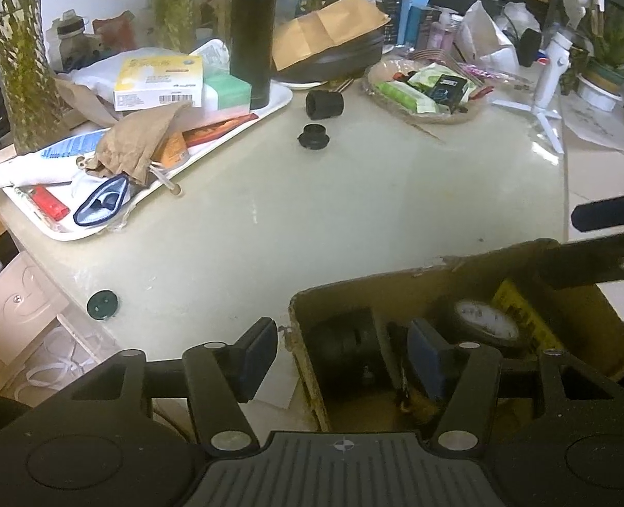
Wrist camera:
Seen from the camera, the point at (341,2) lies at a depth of 60 centimetres.
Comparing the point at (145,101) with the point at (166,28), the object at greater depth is the point at (166,28).
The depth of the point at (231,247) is 37 centimetres.
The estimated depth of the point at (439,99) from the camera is 58 centimetres.
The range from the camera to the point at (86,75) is 44 centimetres.
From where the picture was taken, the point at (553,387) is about 7 centimetres away.
